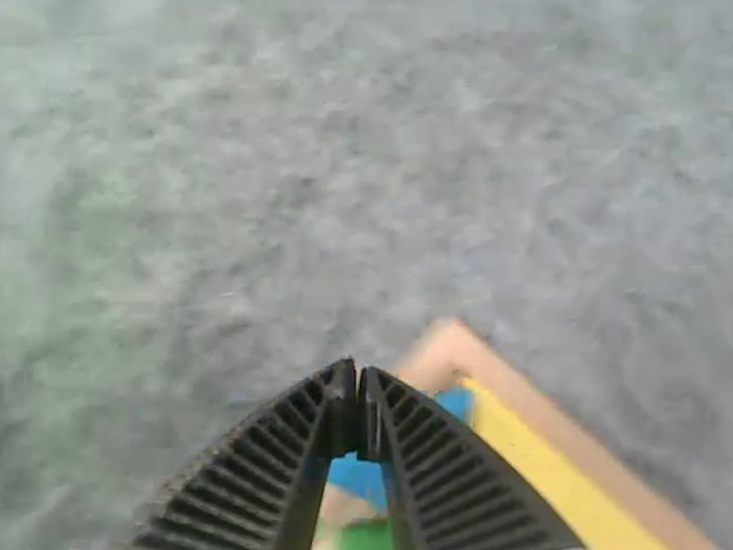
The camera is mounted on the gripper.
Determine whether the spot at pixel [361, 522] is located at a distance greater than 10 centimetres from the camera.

yes

